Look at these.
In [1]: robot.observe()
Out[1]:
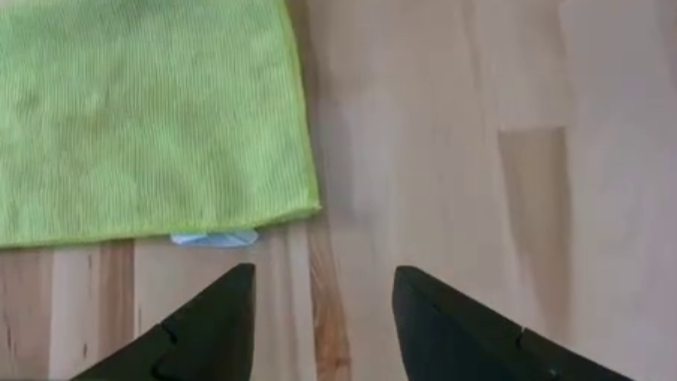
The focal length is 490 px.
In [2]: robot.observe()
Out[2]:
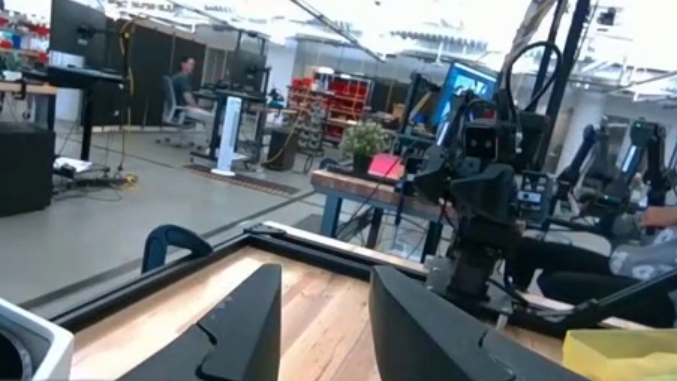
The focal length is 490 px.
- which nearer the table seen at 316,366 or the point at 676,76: the table seen at 316,366
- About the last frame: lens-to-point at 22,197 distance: 283 cm
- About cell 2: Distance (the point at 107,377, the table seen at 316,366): 19 cm
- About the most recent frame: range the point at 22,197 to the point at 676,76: 513 cm
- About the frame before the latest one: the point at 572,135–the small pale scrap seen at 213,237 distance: 17 cm
